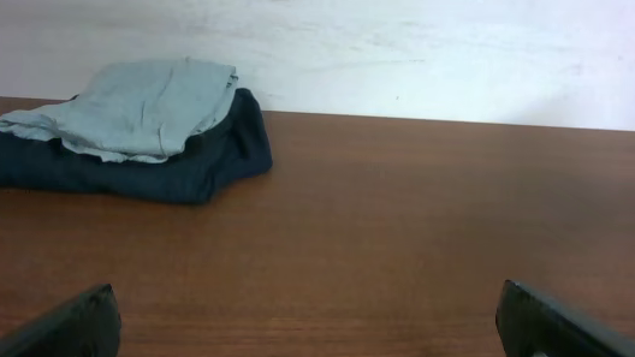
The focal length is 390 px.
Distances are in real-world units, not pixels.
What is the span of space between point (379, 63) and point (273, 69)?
16.0 cm

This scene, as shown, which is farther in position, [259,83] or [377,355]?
[259,83]

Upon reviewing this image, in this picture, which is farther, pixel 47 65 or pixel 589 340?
pixel 47 65

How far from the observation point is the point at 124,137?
15.03 inches

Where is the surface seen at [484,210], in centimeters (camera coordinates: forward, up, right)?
(42.4, -3.5, 17.9)

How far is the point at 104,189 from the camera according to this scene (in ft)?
1.283

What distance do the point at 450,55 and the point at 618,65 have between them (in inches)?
10.17

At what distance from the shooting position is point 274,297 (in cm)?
30.8

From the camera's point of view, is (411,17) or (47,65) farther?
(47,65)

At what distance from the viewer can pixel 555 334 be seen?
75mm

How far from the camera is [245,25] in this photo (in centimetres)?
55.3

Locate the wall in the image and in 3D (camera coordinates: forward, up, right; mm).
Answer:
(431, 19), at (549, 227, 162)

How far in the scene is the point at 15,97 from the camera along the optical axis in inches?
23.91

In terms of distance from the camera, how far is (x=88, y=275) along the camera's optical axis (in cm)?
31.2

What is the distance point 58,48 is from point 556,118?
785 mm

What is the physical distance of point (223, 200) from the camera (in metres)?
0.410

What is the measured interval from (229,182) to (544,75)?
0.500 m

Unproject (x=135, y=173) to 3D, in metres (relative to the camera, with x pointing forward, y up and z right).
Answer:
(0.380, 0.005, -0.179)
